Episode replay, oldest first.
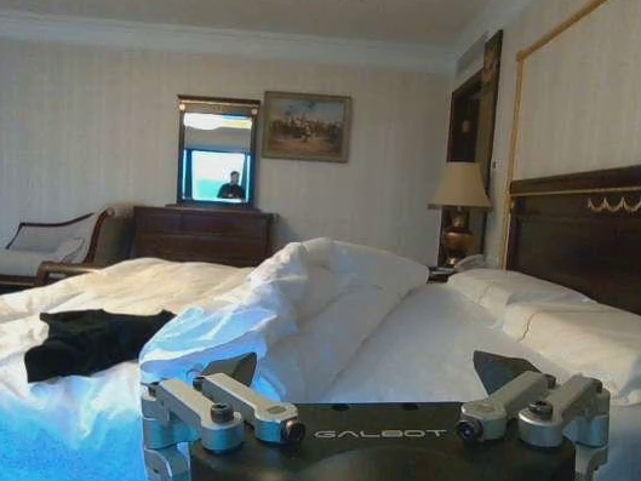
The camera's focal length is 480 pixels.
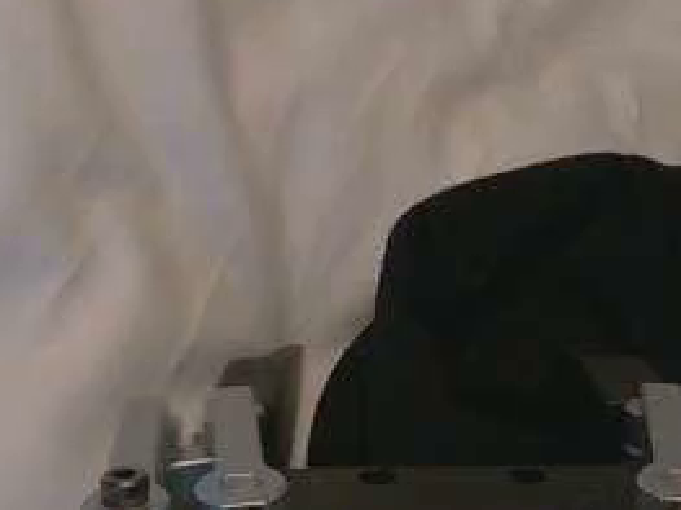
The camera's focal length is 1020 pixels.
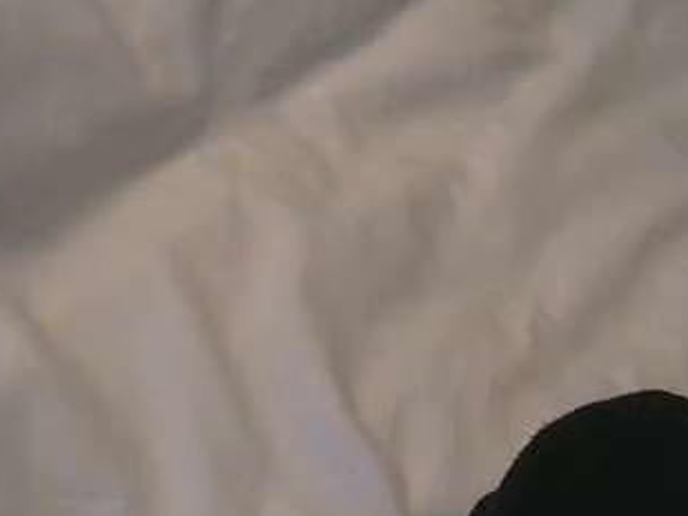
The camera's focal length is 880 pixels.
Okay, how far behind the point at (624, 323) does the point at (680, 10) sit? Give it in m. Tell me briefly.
Just about 0.42 m.

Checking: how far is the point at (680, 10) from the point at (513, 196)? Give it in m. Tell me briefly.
0.49 m or so.

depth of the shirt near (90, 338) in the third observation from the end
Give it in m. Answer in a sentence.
That's 0.98 m.

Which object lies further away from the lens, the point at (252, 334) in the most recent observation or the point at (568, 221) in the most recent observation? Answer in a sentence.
The point at (568, 221) in the most recent observation is further.

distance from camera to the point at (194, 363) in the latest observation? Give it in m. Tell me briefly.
Around 0.26 m.

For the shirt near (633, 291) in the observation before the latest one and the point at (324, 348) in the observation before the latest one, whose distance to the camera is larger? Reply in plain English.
the shirt near (633, 291) in the observation before the latest one

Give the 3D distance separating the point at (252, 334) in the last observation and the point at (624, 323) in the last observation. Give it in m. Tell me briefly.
Best guess: 0.20 m.

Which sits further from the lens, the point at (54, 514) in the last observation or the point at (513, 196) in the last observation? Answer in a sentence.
The point at (513, 196) in the last observation sits farther back.

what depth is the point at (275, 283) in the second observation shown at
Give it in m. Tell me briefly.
Approximately 0.20 m.

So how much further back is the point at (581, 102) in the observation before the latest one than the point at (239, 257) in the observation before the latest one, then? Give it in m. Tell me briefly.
0.11 m, approximately.

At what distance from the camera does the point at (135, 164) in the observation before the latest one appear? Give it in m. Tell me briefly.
0.20 m, roughly.

